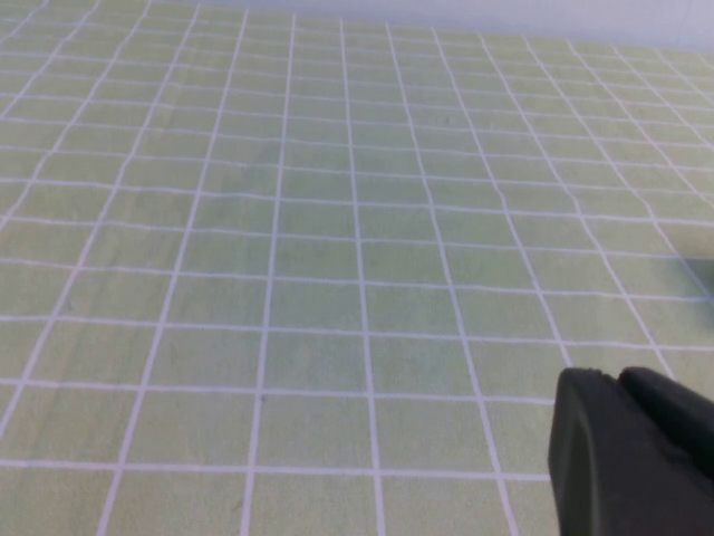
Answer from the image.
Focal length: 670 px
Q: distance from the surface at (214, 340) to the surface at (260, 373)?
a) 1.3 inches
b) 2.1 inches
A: a) 1.3 inches
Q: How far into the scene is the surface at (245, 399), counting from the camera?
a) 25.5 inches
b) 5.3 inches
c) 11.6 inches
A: c) 11.6 inches
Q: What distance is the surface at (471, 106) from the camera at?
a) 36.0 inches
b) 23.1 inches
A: b) 23.1 inches
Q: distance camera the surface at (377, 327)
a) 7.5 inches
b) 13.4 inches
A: b) 13.4 inches
